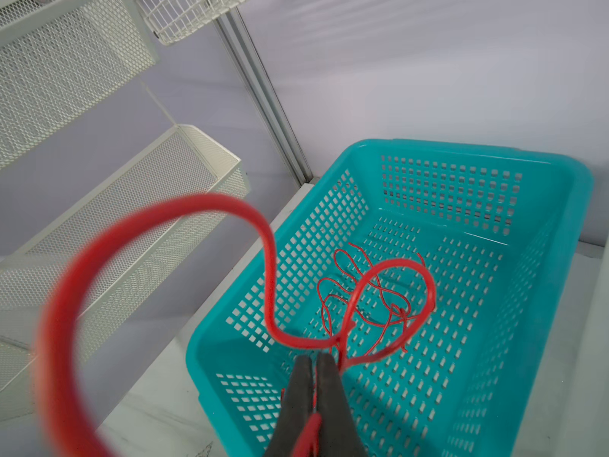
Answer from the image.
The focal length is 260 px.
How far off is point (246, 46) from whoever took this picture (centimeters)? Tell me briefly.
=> The camera sees point (246, 46) at a depth of 41.1 cm.
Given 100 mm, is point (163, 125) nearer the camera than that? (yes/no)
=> No
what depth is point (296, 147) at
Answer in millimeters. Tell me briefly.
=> The depth of point (296, 147) is 542 mm.
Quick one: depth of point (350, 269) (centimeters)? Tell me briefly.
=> The camera sees point (350, 269) at a depth of 37.1 cm.
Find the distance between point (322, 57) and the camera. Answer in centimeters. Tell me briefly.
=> The camera is separated from point (322, 57) by 34.8 cm.
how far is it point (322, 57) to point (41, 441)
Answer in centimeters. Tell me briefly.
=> The distance separating point (322, 57) and point (41, 441) is roughly 65.8 cm.
